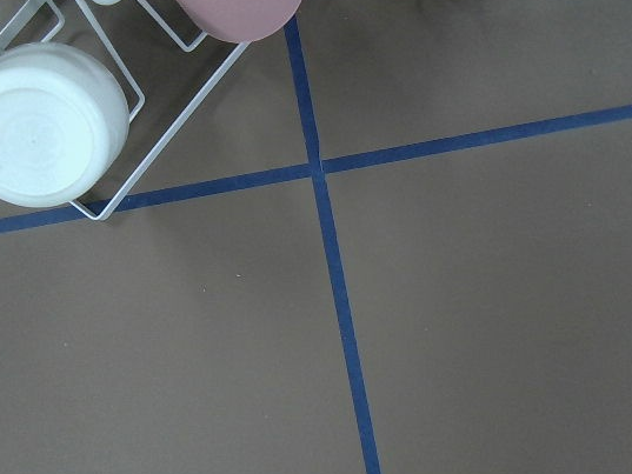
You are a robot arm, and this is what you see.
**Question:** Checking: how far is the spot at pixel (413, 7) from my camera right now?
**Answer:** 38.4 cm, roughly.

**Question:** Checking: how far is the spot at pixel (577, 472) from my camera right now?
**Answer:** 39.4 cm, roughly.

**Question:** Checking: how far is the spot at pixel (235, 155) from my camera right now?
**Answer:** 37.8 cm, roughly.

